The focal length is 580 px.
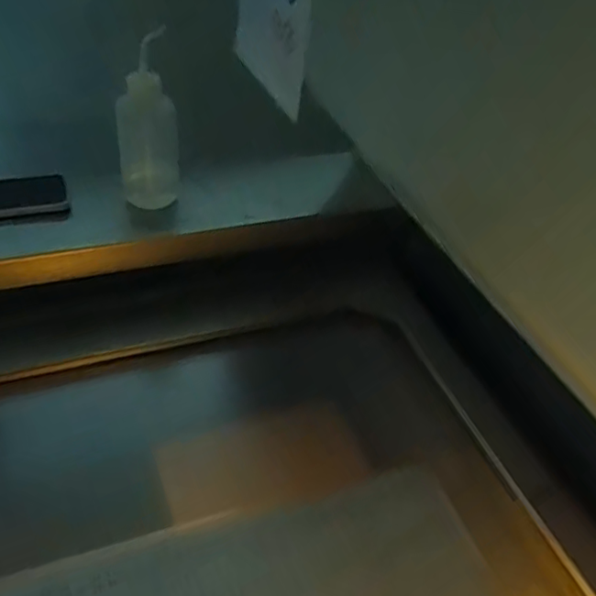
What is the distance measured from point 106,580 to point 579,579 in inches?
19.11

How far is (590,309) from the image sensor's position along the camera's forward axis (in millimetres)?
657

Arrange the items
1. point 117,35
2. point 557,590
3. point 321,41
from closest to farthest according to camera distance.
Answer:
point 321,41 → point 557,590 → point 117,35

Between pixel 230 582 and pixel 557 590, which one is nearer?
pixel 230 582

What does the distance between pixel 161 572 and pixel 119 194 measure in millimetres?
444

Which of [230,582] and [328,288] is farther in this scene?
[328,288]

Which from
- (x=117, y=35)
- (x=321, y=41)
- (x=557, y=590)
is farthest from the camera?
(x=117, y=35)

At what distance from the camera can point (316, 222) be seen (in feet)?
2.586

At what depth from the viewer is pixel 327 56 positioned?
56.6cm

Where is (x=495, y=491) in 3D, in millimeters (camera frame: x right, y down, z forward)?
(220, 216, 641)

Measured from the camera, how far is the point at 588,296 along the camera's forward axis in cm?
65.6

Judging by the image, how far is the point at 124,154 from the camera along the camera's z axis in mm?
748

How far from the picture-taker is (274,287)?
31.13 inches

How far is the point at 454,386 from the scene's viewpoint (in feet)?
2.471

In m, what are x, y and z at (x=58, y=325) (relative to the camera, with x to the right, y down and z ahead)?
(-0.305, 0.036, 0.733)

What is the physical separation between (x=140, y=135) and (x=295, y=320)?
1.027 feet

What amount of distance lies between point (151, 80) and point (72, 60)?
7.56 inches

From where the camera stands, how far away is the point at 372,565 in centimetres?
57.7

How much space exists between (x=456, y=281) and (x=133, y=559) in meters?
0.511

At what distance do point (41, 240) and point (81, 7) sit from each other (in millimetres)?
272

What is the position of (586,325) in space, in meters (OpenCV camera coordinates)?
(0.333, 0.031, 0.663)

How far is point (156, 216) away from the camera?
742 mm

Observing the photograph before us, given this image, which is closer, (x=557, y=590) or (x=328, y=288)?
(x=557, y=590)
